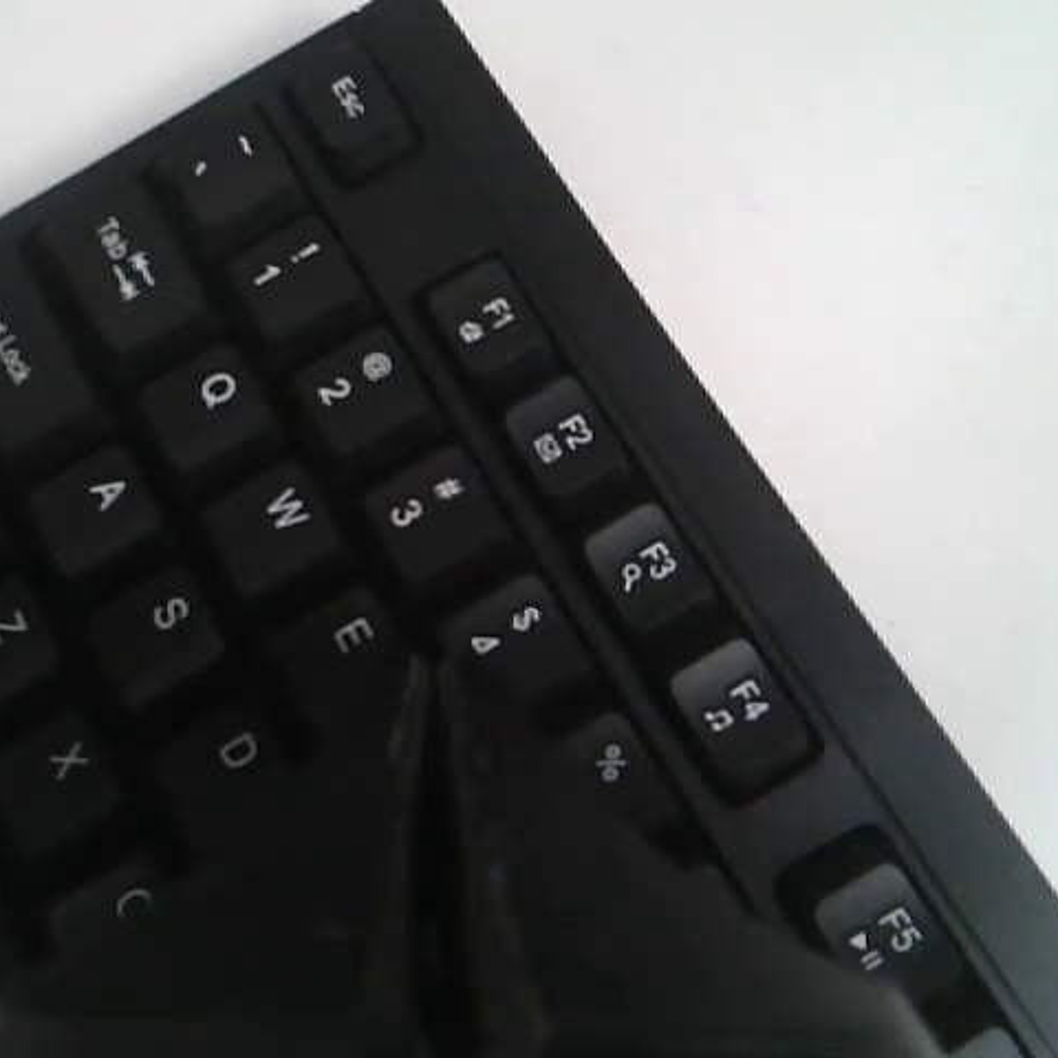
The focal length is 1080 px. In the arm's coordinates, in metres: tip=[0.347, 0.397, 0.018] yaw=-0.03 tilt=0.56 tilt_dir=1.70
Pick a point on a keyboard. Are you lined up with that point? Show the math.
Keyboard: at (303, 397)
Going straight down, the gripper lands at: (436, 782)
Error right in the picture: about -0.018 m
Error up in the picture: about 0.047 m
Picture right, in the arm's axes = (cos(yaw), sin(yaw)) = (cos(-0.03), sin(-0.03)) = (1.000, -0.030)
Picture up, in the arm's axes = (-sin(yaw), cos(yaw)) = (0.030, 1.000)
Move = error right * picture right + error up * picture up = -0.018 * (1.000, -0.030) + 0.047 * (0.030, 1.000) = (-0.017, 0.048) m
Goal = tip + move = (0.347, 0.397) + (-0.017, 0.048) = (0.330, 0.445) m
Distance to move = sqrt((-0.017)^2 + 0.048^2) = 0.051 m
Lined up (within 0.02 m)? 0.051 >= 0.02, so no
